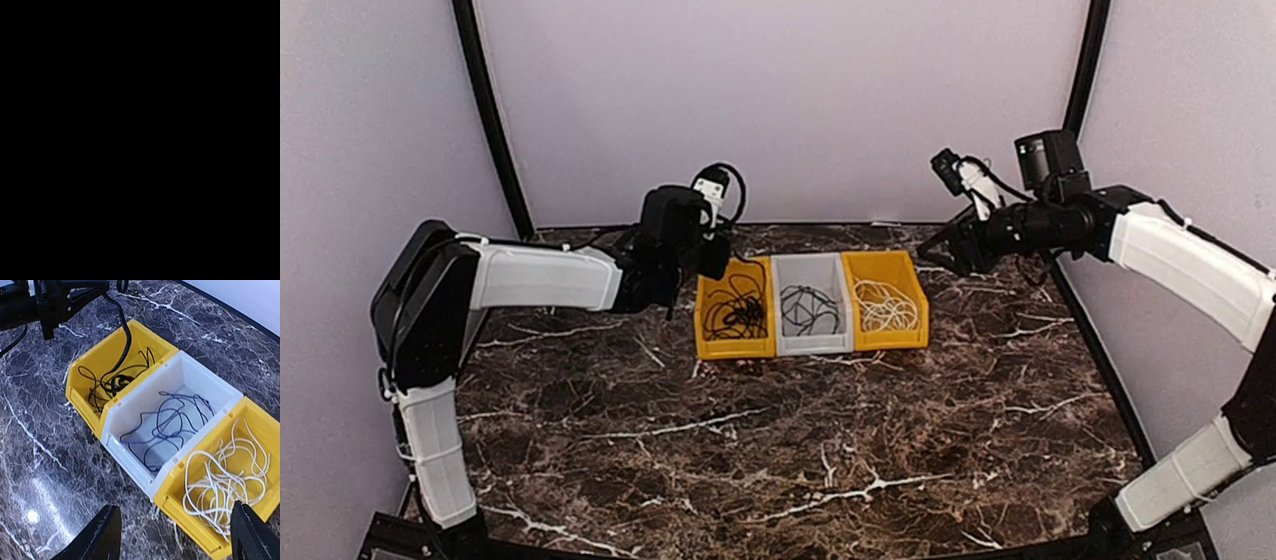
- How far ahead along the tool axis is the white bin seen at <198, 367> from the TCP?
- approx. 10.2 inches
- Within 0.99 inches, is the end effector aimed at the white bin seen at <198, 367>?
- no
